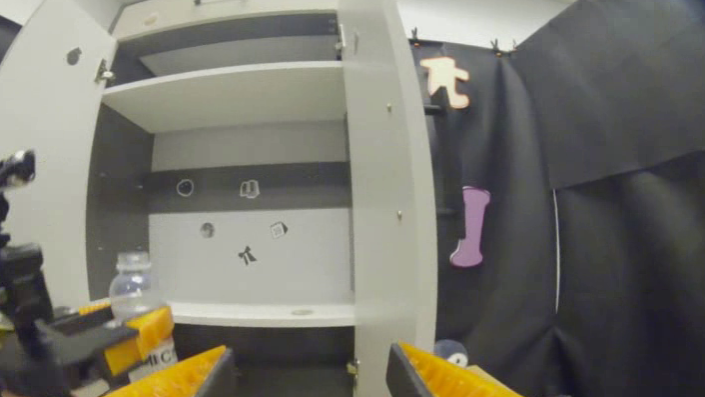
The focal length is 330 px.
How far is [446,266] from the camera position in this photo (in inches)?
38.35

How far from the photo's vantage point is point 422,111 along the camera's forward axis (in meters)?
0.229

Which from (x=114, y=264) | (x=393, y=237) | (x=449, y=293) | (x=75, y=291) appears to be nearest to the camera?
(x=393, y=237)

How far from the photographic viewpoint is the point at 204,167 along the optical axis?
2.377 ft

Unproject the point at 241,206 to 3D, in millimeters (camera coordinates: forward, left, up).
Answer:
(729, 264, -19)

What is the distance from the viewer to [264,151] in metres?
0.748

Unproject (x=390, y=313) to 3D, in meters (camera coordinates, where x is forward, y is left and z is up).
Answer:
(0.269, -0.037, -0.115)

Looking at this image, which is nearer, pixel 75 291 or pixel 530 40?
pixel 75 291

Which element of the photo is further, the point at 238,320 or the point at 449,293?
the point at 449,293

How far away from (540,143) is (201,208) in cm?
114.2

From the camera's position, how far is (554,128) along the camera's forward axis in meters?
0.959

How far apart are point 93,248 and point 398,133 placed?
56.9 centimetres

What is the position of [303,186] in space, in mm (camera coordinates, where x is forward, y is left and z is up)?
(751, 116, 33)

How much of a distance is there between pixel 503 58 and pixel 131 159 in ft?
4.633

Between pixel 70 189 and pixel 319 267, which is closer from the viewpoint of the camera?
pixel 70 189

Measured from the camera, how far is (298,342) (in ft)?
2.392

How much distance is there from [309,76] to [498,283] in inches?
36.25

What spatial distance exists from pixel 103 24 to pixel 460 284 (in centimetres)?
125.1

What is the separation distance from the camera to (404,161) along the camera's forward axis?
9.20 inches

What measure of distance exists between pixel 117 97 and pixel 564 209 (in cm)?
128.2

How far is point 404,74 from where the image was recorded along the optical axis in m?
0.233

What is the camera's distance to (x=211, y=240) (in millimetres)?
708

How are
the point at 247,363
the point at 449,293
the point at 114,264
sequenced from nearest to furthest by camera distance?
the point at 114,264 < the point at 247,363 < the point at 449,293
